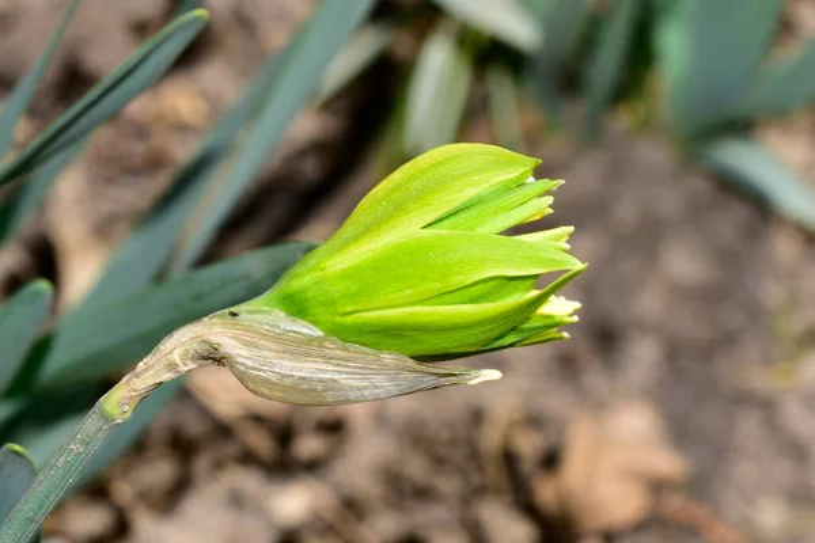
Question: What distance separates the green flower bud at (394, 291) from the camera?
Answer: approximately 184 mm

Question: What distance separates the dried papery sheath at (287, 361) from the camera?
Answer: approximately 186 mm

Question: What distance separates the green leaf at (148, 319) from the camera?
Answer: approximately 240 mm

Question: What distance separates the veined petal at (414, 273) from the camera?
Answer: approximately 183 mm

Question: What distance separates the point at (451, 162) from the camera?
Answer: approximately 189 mm

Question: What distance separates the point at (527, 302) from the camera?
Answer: approximately 181 mm

